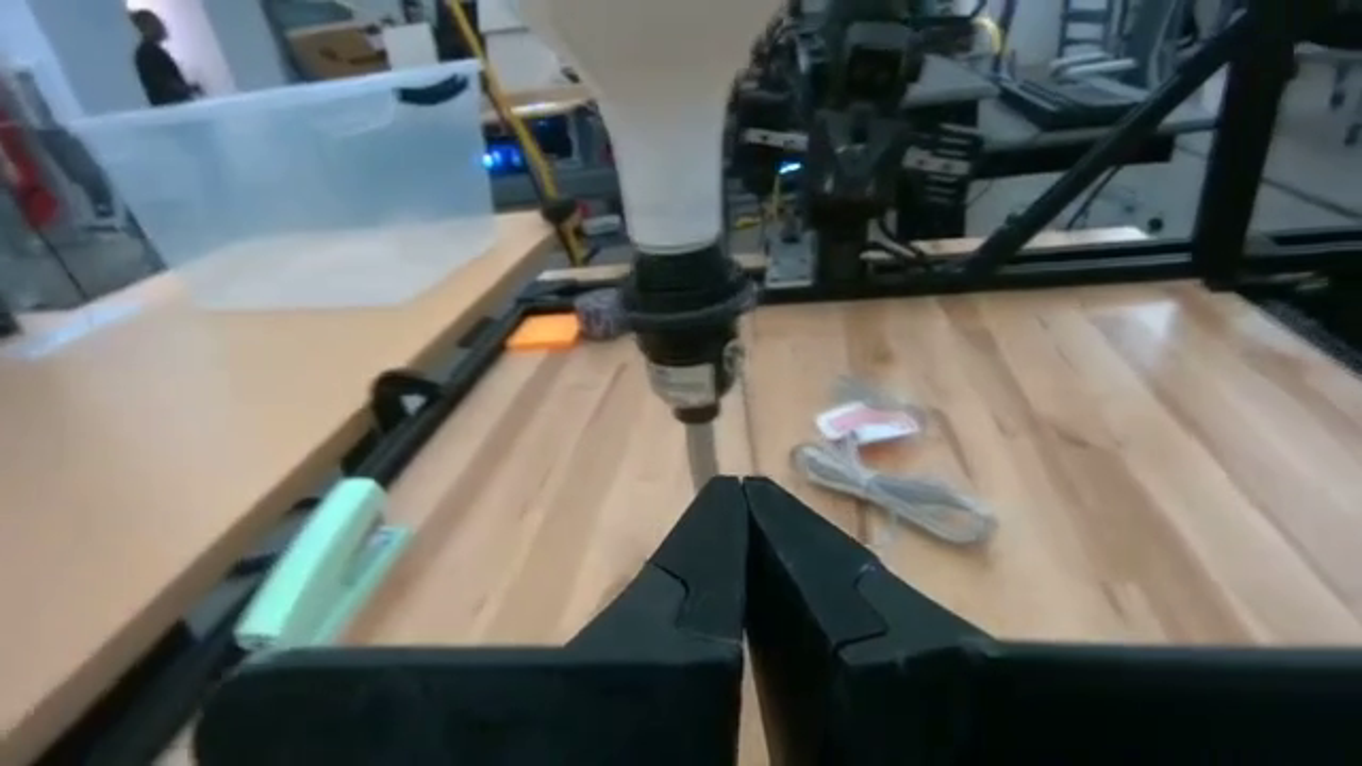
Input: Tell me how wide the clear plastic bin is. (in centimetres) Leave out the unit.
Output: 27.4
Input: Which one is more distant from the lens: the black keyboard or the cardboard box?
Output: cardboard box
